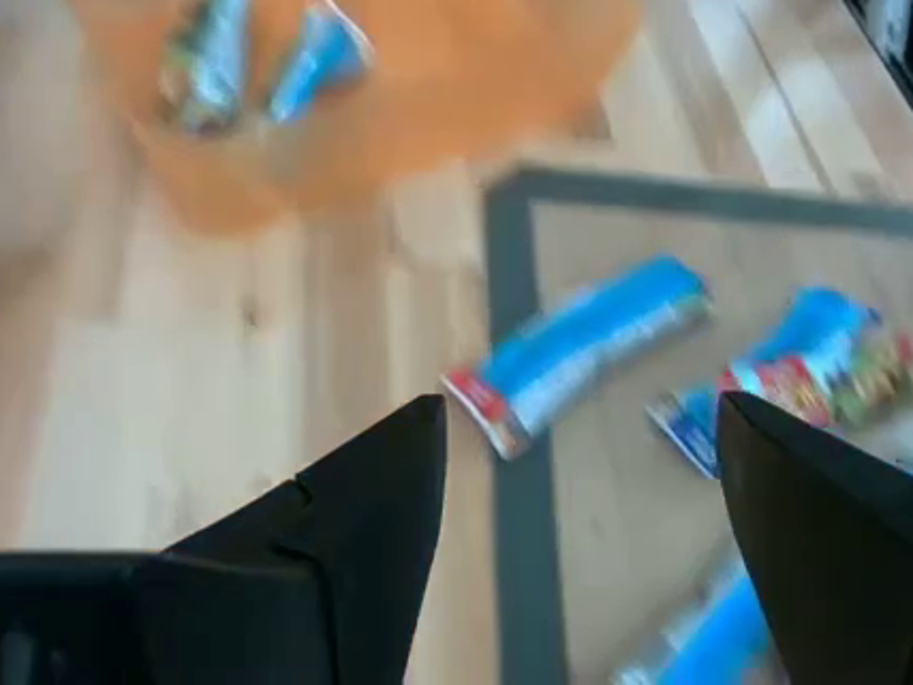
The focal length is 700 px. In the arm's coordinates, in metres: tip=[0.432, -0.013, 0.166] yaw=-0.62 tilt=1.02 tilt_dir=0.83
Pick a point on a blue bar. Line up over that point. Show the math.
Blue bar: pixel (574, 352)
Spot straight below the gripper: (466, 652)
Offset right in the picture ≈ 0.037 m
Offset up in the picture ≈ 0.112 m
Picture right, in the arm's axes = (cos(yaw), sin(yaw)) = (cos(-0.62), sin(-0.62)) = (0.814, -0.581)
Picture up, in the arm's axes = (-sin(yaw), cos(yaw)) = (0.581, 0.814)
Move = offset right × picture right + offset up × picture up = 0.037 × (0.814, -0.581) + 0.112 × (0.581, 0.814) = (0.095, 0.070) m
Goal = tip + move = (0.432, -0.013) + (0.095, 0.070) = (0.527, 0.057) m
Distance to move = √(0.095² + 0.070²) = 0.118 m
Lined up before moving (within 0.02 m)? 0.118 ≥ 0.02, so no
